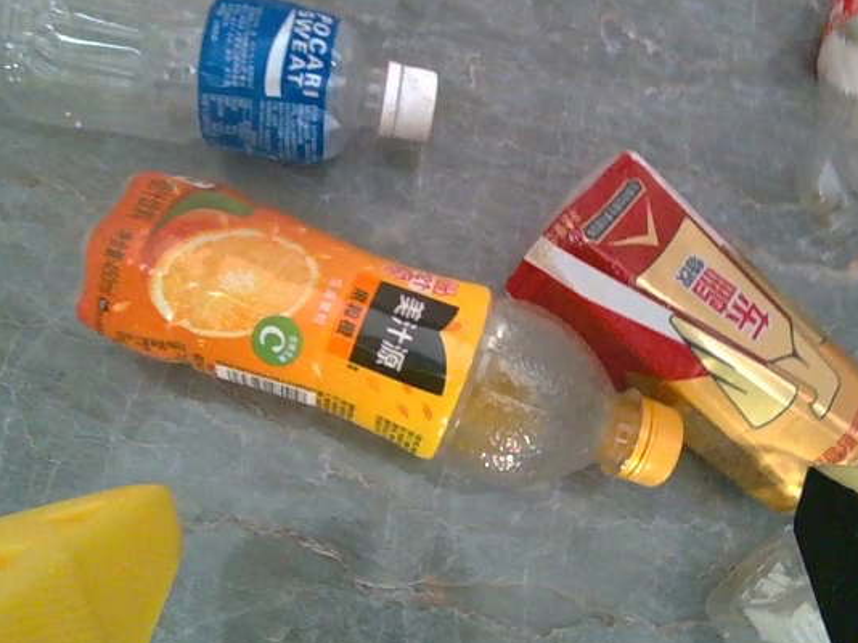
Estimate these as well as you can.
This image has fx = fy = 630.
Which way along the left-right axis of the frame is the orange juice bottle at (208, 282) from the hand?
left
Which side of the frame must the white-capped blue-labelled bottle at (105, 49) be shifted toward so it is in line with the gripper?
right
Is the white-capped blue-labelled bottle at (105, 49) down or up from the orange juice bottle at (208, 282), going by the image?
up
